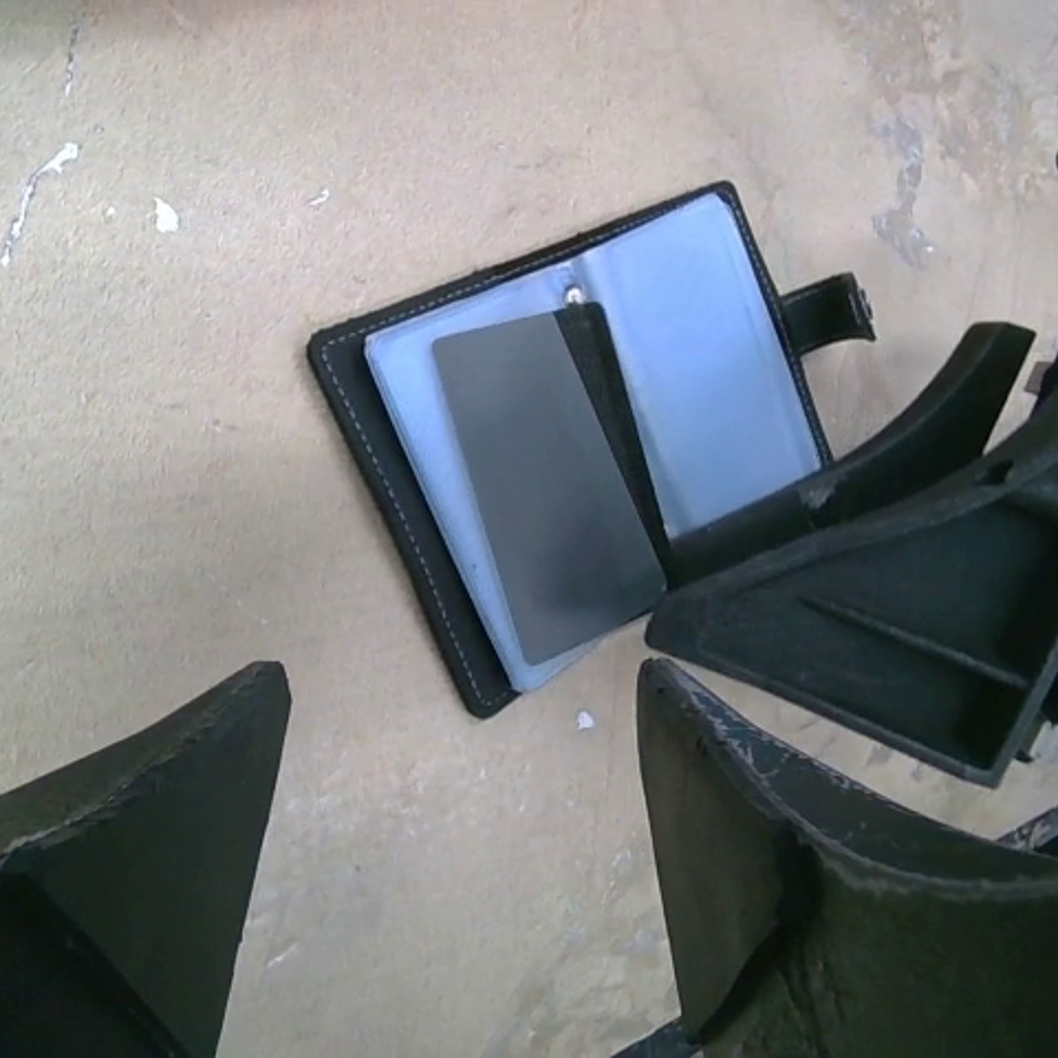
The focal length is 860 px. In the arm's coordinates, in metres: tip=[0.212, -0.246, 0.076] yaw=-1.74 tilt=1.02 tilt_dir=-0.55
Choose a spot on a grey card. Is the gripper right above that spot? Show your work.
Grey card: at (571, 552)
Going straight down, the gripper lands at: (328, 659)
Gap right in the picture ~ 0.063 m
Gap up in the picture ~ 0.027 m
Picture right, in the arm's axes = (cos(yaw), sin(yaw)) = (cos(-1.74), sin(-1.74)) = (-0.168, -0.986)
Picture up, in the arm's axes = (-sin(yaw), cos(yaw)) = (0.986, -0.168)
Move = gap right * picture right + gap up * picture up = 0.063 * (-0.168, -0.986) + 0.027 * (0.986, -0.168) = (0.016, -0.067) m
New position = tip + move = (0.212, -0.246) + (0.016, -0.067) = (0.228, -0.313) m
Distance to move = sqrt(0.016**2 + (-0.067)**2) = 0.069 m
Lined up (within 0.02 m)? 0.069 >= 0.02, so no
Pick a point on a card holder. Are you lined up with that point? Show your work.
Card holder: at (827, 309)
Going straight down, the gripper lands at: (328, 659)
Gap right in the picture ~ 0.163 m
Gap up in the picture ~ 0.111 m
Picture right, in the arm's axes = (cos(yaw), sin(yaw)) = (cos(-1.74), sin(-1.74)) = (-0.168, -0.986)
Picture up, in the arm's axes = (-sin(yaw), cos(yaw)) = (0.986, -0.168)
Move = gap right * picture right + gap up * picture up = 0.163 * (-0.168, -0.986) + 0.111 * (0.986, -0.168) = (0.082, -0.179) m
New position = tip + move = (0.212, -0.246) + (0.082, -0.179) = (0.294, -0.425) m
Distance to move = sqrt(0.082**2 + (-0.179)**2) = 0.197 m
Lined up (within 0.02 m)? 0.197 >= 0.02, so no
